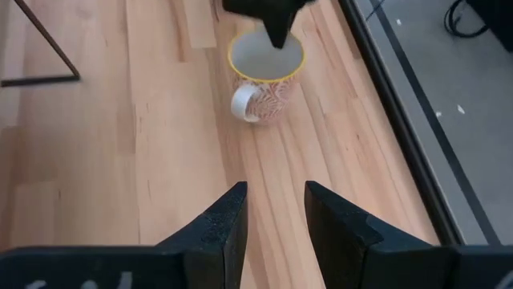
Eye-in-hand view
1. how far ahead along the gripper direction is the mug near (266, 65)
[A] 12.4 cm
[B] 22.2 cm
B
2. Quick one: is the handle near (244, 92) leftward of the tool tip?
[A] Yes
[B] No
A
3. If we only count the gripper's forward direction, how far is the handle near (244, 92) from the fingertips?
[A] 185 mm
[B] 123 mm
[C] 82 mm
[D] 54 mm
A
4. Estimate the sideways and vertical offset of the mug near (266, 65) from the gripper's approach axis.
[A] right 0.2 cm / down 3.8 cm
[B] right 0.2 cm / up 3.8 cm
B
